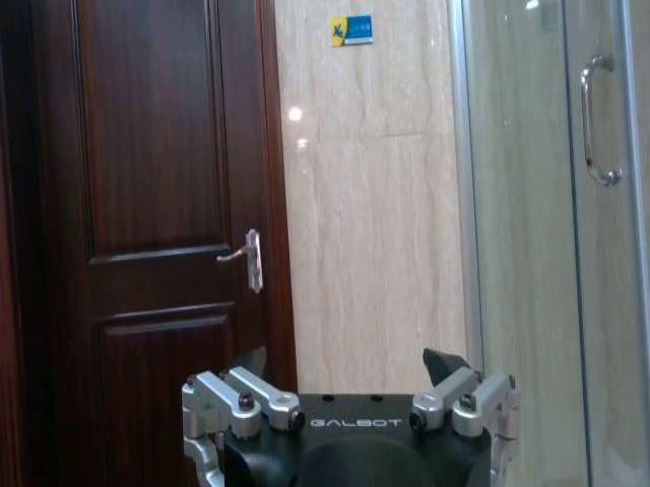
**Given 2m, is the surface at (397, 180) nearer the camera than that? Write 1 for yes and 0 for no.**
1

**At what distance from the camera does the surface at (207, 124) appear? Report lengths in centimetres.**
~102.0cm

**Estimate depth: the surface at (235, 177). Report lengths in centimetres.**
~103.0cm

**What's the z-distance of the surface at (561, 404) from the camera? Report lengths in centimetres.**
~61.4cm

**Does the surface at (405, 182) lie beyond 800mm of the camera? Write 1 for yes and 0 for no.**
1

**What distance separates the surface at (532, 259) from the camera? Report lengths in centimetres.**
~68.0cm

